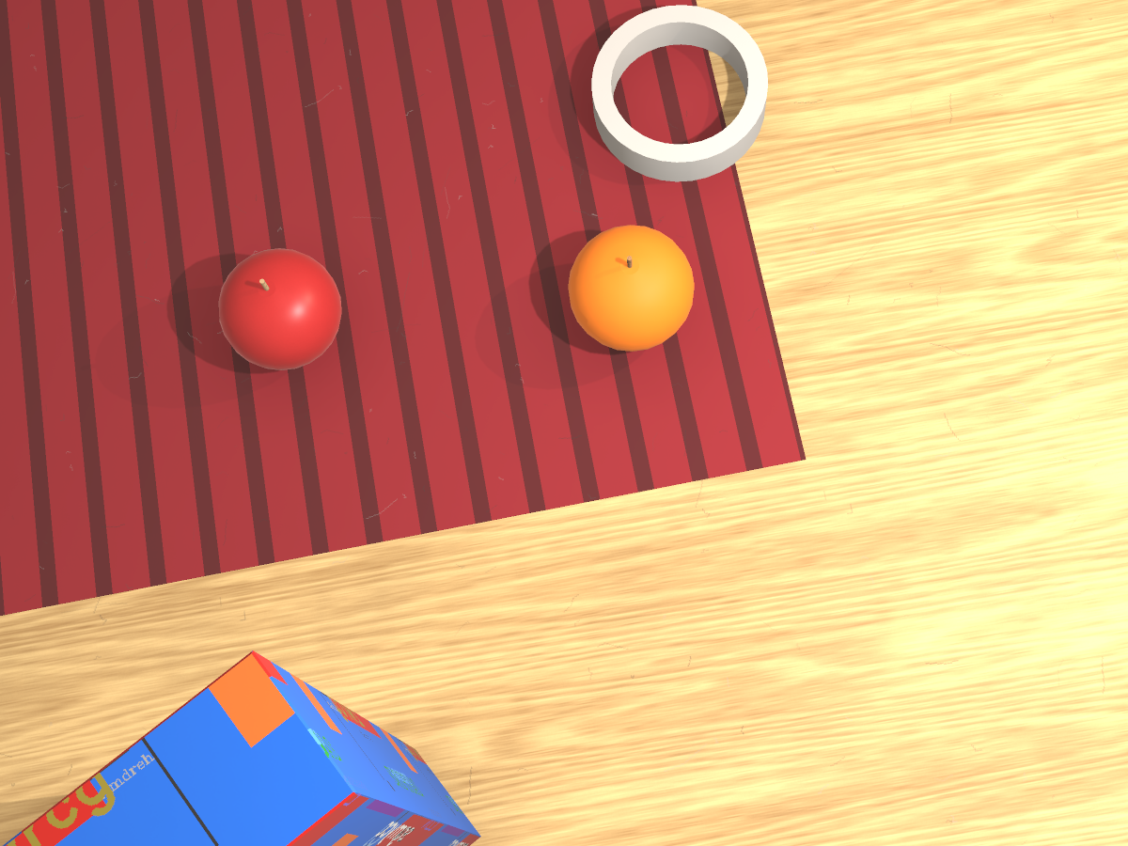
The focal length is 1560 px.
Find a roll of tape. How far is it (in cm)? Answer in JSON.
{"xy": [676, 32], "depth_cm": 88.9}
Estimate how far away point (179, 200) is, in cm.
89.2
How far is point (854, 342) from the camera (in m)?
0.842
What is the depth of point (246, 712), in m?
0.475
